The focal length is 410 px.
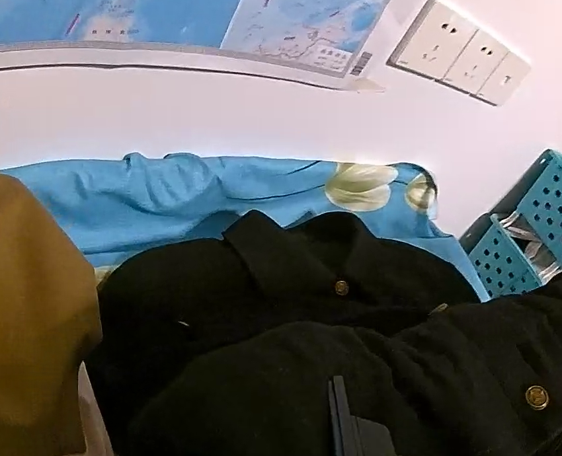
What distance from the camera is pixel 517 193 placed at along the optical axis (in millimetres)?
851

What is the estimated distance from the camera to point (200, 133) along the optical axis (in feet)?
1.219

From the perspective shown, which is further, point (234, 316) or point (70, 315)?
point (234, 316)

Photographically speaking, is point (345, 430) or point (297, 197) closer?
point (345, 430)

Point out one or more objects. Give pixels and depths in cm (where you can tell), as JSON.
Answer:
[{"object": "blue sheet", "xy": [168, 192], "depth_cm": 36.7}, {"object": "blue perforated basket", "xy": [545, 219], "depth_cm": 78.4}, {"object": "black garment", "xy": [367, 364]}]

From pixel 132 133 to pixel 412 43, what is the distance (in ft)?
0.909

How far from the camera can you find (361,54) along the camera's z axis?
35.7cm

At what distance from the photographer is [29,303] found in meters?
0.153

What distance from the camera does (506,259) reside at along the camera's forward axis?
0.859 meters

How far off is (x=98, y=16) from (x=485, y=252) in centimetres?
93.9

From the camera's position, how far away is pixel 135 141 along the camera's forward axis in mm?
342

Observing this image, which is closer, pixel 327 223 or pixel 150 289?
pixel 150 289

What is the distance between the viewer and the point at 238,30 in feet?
0.928

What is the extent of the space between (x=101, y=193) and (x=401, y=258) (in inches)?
12.06

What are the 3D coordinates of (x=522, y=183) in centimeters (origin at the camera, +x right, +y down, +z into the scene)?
(56.0, -12.3, 82.5)

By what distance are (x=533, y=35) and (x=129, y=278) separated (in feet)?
1.807

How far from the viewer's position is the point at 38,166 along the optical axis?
0.298 meters

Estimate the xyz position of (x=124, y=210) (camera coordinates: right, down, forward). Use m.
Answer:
(-0.143, -0.019, 0.353)
